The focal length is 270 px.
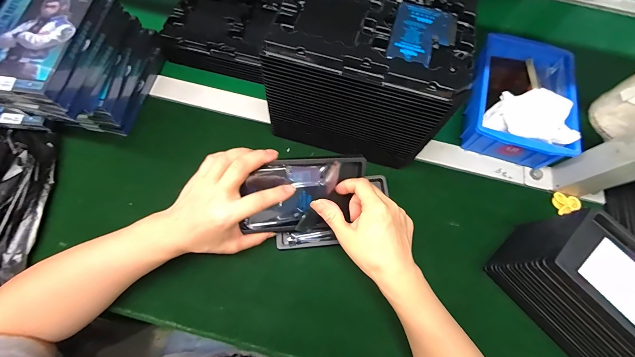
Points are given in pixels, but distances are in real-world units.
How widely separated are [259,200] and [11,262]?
33.3 centimetres

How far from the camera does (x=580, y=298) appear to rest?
0.272 m

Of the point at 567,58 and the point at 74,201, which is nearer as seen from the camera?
the point at 74,201

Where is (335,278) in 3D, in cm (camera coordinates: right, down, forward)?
(2.3, 13.0, 35.2)

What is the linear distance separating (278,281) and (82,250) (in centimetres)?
22.2

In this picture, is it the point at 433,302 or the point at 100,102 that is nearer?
the point at 433,302

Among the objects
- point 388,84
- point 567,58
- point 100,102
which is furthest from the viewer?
point 567,58

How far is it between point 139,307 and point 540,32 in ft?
3.223

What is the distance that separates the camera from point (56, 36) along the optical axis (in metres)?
0.305

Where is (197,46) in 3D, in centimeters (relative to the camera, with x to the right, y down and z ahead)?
(-19.0, -21.1, 43.2)

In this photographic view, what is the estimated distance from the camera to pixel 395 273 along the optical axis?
277 mm

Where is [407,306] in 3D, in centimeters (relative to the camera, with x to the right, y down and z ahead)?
(9.1, 13.0, 27.4)

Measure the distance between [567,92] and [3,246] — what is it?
0.806 meters

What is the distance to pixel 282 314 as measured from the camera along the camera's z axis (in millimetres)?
337

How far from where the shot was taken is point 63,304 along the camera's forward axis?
11.01 inches

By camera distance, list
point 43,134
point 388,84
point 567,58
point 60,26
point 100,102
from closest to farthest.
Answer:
1. point 388,84
2. point 60,26
3. point 100,102
4. point 43,134
5. point 567,58

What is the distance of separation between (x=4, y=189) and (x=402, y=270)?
1.712 ft

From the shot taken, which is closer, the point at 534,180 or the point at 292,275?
the point at 292,275

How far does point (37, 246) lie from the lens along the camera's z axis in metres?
0.349

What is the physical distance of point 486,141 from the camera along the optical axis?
1.306 feet

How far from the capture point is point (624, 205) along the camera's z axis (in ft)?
1.269

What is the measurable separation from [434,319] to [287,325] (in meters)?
0.171

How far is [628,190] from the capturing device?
0.385 metres
